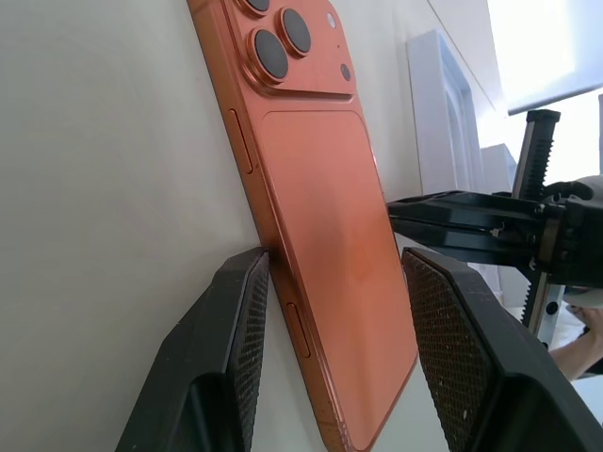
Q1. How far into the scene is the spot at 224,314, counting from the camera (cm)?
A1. 6.9

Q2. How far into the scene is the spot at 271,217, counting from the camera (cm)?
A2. 10.2

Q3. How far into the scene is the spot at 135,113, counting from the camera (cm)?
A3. 8.4

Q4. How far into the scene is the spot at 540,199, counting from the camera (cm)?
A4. 18.5

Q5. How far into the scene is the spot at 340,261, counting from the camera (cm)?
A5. 12.3

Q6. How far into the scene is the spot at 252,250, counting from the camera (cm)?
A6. 10.4

